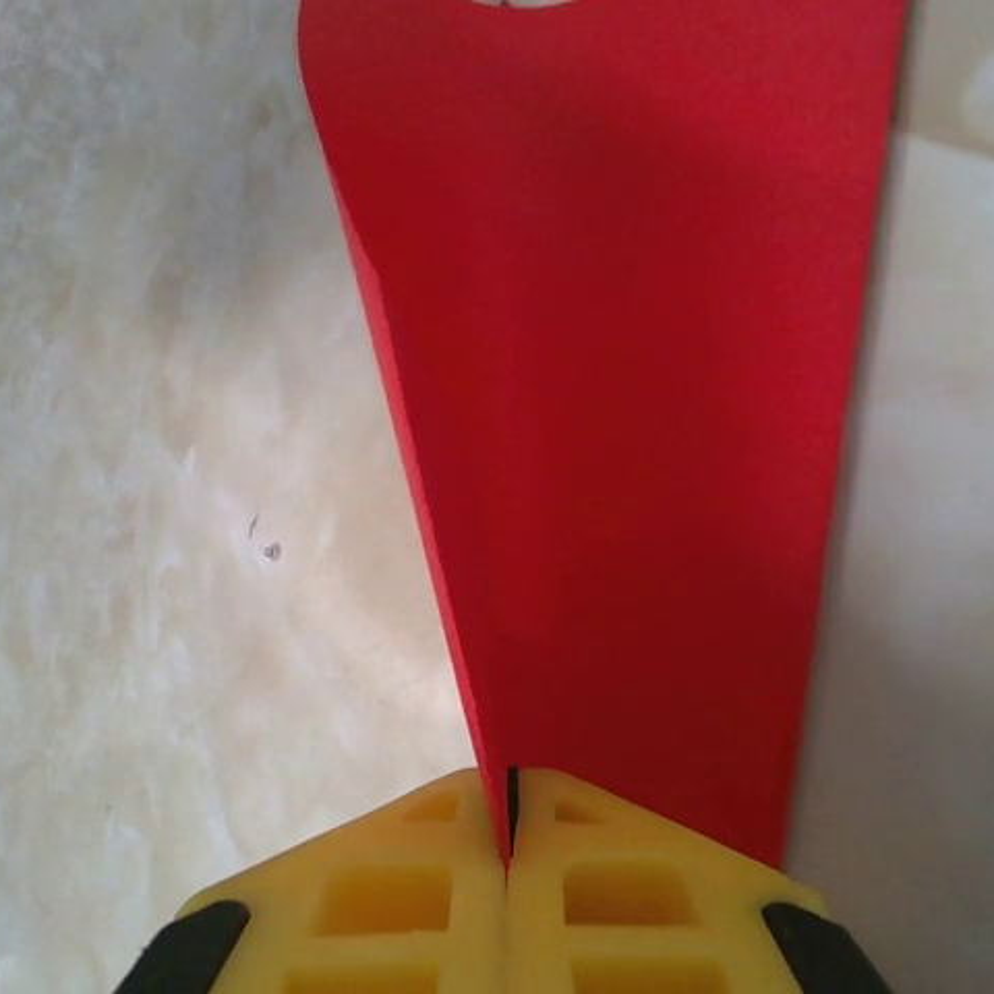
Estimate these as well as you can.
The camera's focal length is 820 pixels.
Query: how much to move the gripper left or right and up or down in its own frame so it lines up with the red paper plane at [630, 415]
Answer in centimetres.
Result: 1.6 centimetres right and 3.7 centimetres up
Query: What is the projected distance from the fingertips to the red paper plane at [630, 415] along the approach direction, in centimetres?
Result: 3.1 centimetres
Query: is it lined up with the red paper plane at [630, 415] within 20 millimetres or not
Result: no
